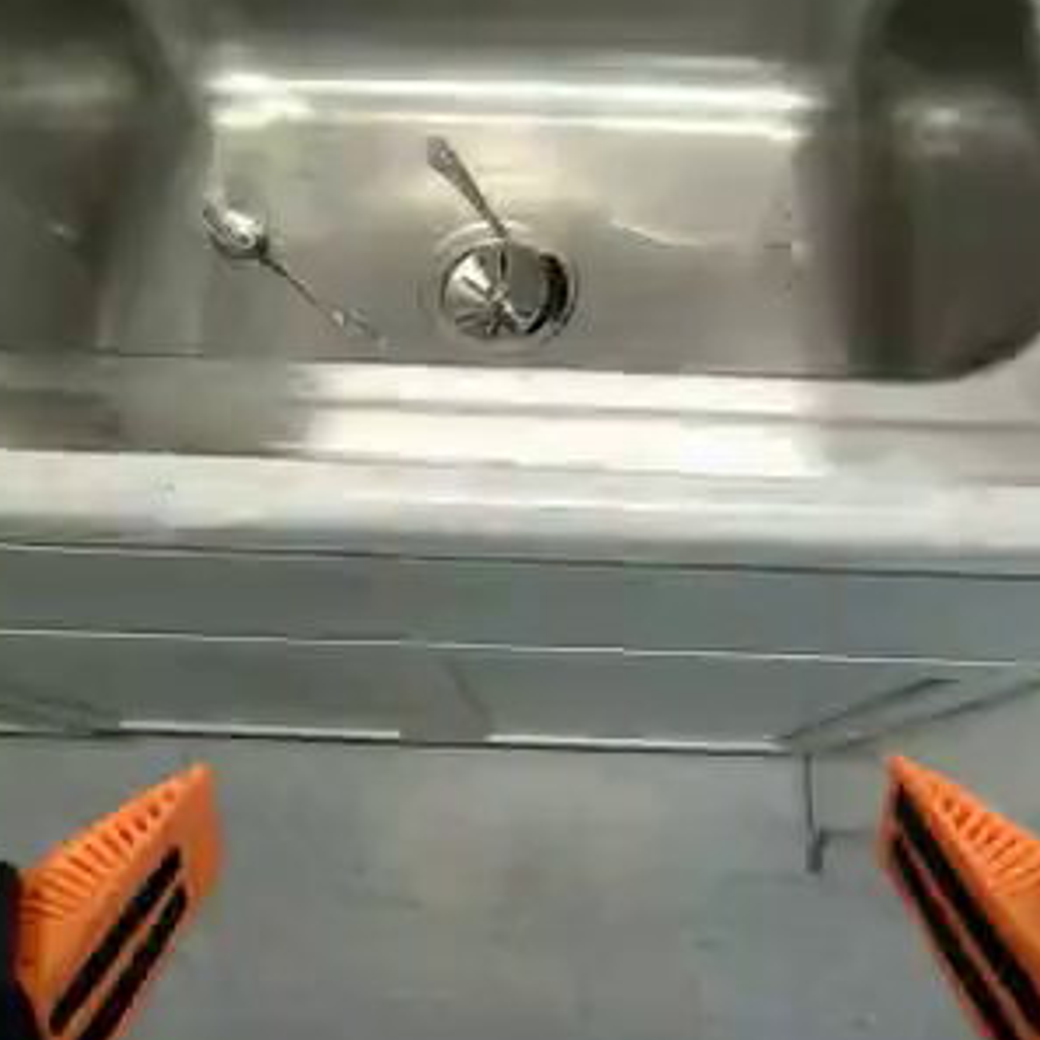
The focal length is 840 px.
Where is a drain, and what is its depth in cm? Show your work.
Position in the image: (505, 295)
Edges: (439, 292), (572, 292)
Apparent size = 572 - 439 = 133 px
Physical size ≈ 9.3 cm
Distance from the camera = focal length · physical size / apparent size = 840 · 9.3 / 133 = 58.7 cm
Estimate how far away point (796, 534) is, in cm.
32.9
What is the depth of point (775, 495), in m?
0.33
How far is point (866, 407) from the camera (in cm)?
32.9
